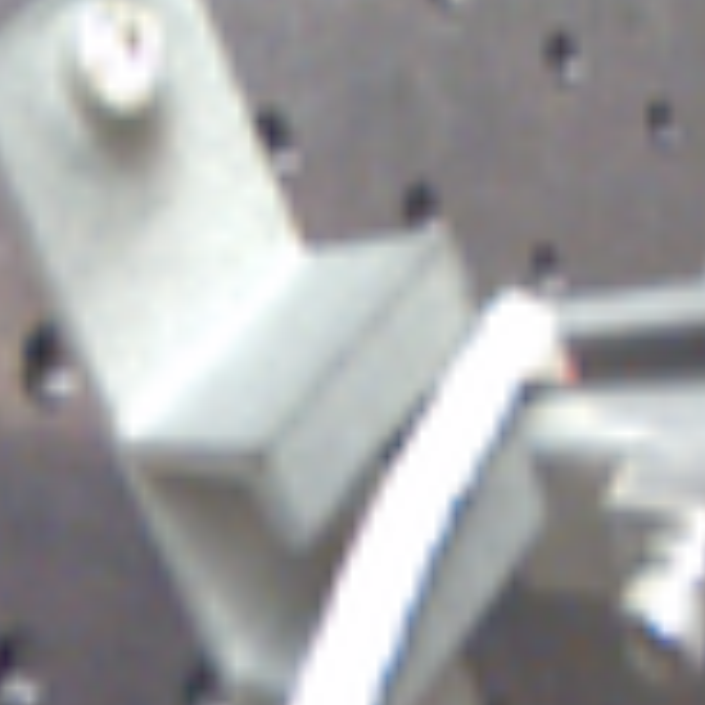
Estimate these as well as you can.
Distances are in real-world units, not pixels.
### Any idea how far pixel (63, 652) is from pixel (468, 144)? Don't use digits.
seven centimetres

### Any idea how far pixel (548, 190) is from pixel (444, 63)? Don't use digits.
two centimetres

### Any idea how far pixel (86, 5) is from pixel (179, 444)? Don't use digits.
three centimetres

### i need the depth for pixel (63, 652)
Don't use digits.
twelve centimetres

### Tell me the distance between the camera and pixel (444, 63). Don't use digits.
sixteen centimetres

### distance camera pixel (468, 144)
Don't use digits.
sixteen centimetres

### Looking at this photo, what's the depth of pixel (548, 190)? Don't use digits.
seventeen centimetres

